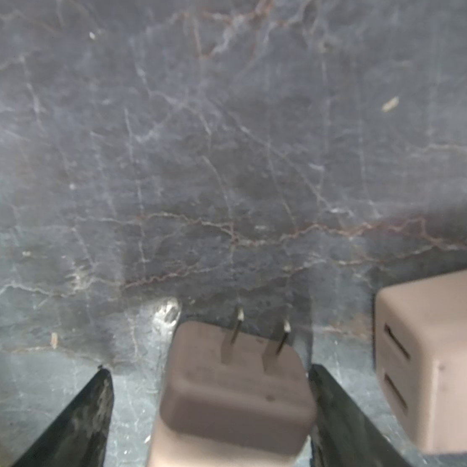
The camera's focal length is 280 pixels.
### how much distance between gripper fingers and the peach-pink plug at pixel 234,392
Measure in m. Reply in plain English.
Roughly 0.027 m.

